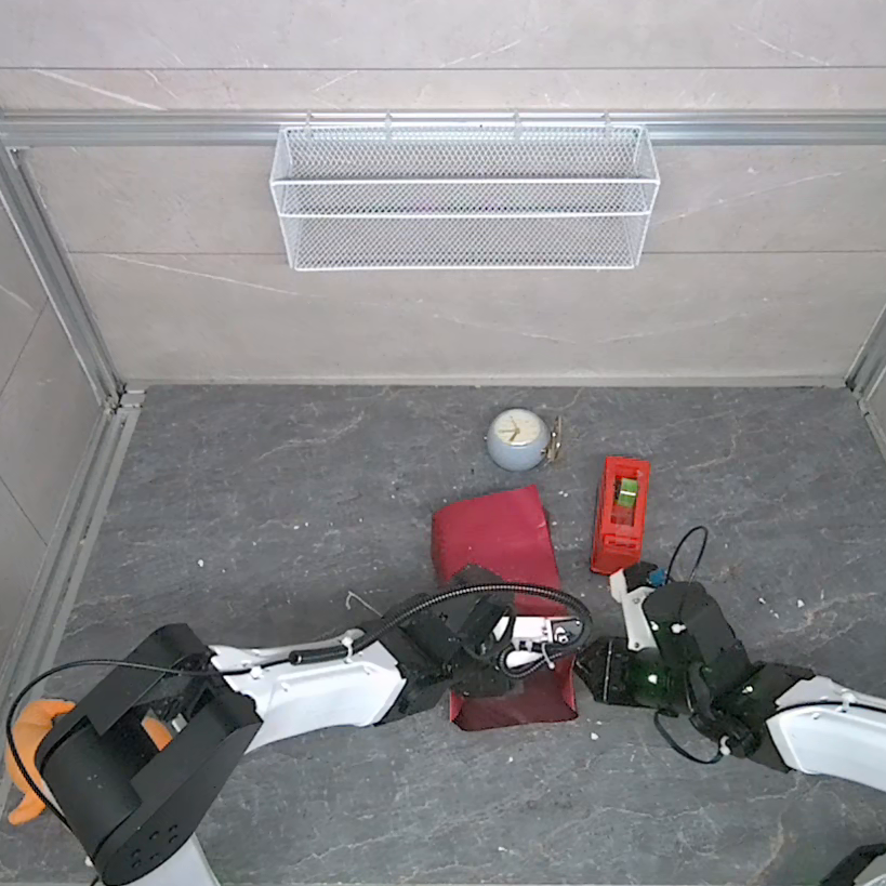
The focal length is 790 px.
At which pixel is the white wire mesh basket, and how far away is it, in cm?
(330, 210), 95.2 cm
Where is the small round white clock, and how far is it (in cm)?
(517, 438), 110.8 cm
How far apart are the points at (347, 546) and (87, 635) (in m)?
0.34
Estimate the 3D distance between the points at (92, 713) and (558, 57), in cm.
79.7
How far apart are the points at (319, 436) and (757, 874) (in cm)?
77.1
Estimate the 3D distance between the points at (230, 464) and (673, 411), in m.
0.66
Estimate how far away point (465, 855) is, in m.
0.81
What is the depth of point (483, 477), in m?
1.11
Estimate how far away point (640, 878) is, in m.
0.80
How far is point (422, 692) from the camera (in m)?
0.66
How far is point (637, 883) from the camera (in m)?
0.80
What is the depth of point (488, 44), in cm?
87.2
